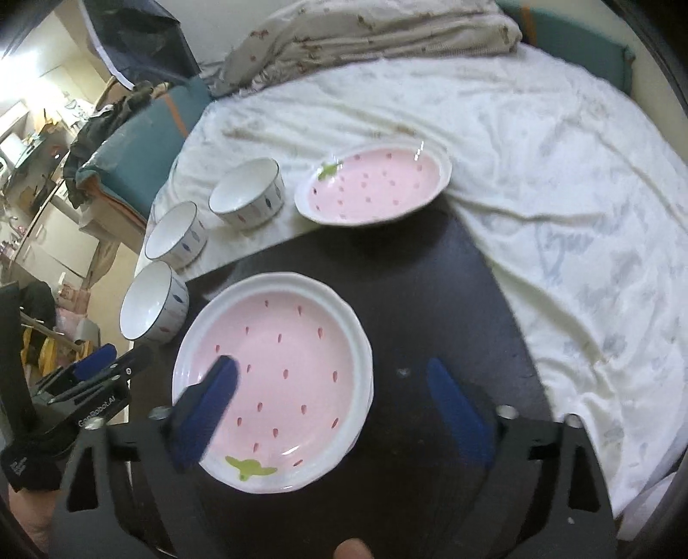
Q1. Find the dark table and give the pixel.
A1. (434,301)

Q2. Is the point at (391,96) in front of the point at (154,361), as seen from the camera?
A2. no

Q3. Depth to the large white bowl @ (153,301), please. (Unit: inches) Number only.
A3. 12.2

